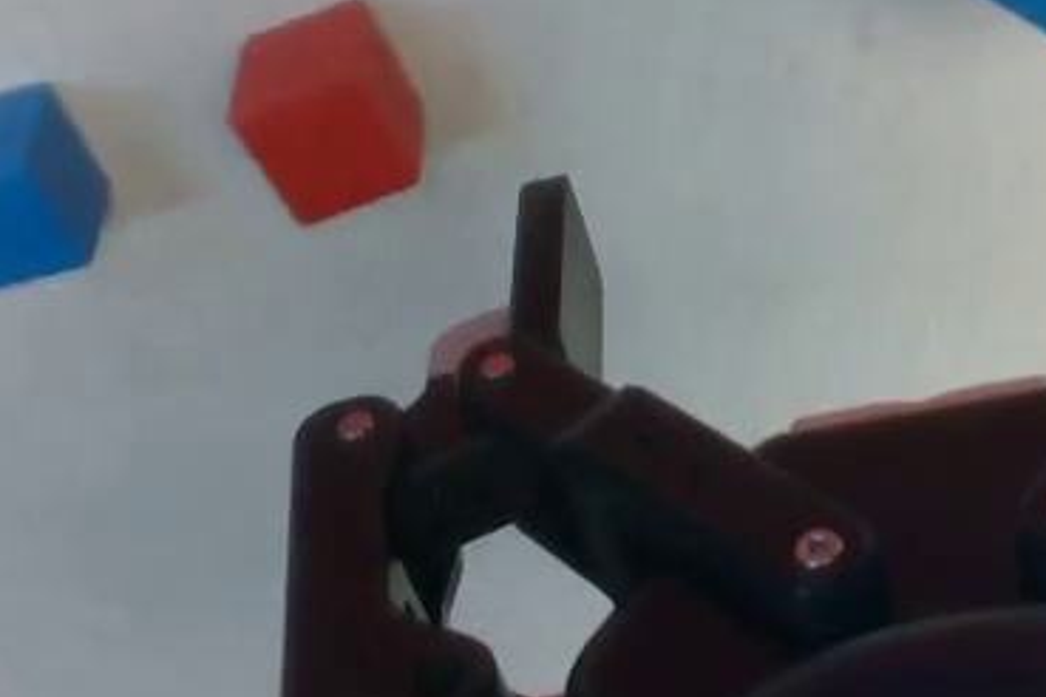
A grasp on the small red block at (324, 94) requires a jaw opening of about 0.037 m.
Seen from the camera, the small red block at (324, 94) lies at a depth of 0.334 m.
